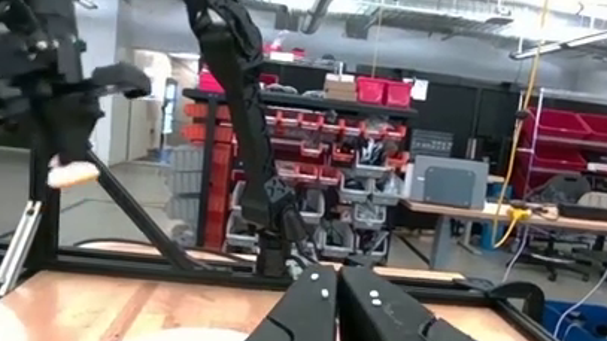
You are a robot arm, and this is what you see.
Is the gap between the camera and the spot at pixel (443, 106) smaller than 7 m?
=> yep
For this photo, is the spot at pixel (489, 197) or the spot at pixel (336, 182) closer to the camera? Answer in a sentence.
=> The spot at pixel (336, 182) is nearer.
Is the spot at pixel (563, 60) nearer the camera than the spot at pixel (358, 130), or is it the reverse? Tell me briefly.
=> Looks like the spot at pixel (358, 130).
